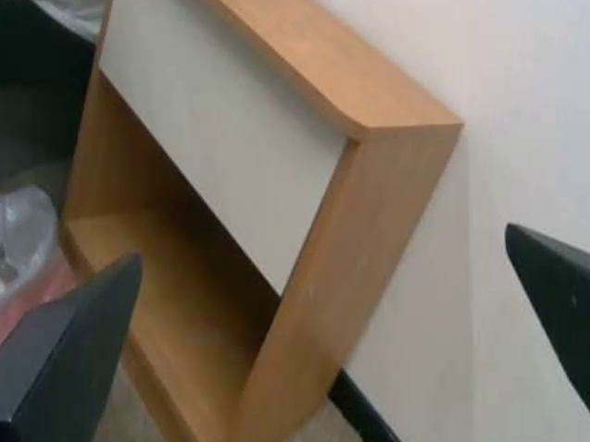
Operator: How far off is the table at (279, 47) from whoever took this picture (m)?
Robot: 0.427 m.
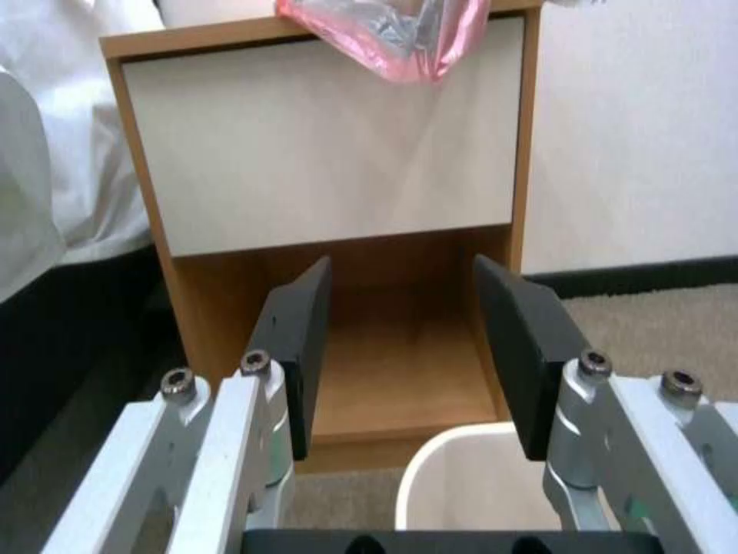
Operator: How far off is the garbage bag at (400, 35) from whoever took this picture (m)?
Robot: 0.251 m.
